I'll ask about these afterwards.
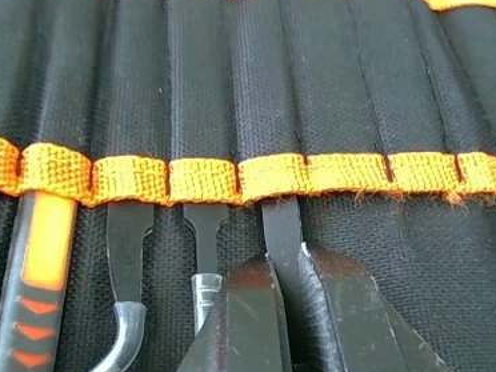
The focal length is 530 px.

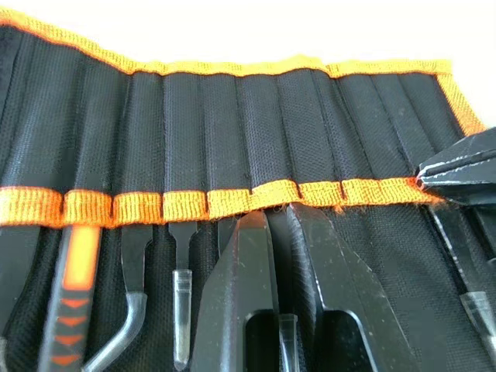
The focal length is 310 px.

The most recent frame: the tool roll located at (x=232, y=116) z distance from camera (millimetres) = 121
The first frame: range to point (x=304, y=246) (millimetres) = 94
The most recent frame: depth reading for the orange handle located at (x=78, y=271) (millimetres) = 82
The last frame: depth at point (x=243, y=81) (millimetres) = 132
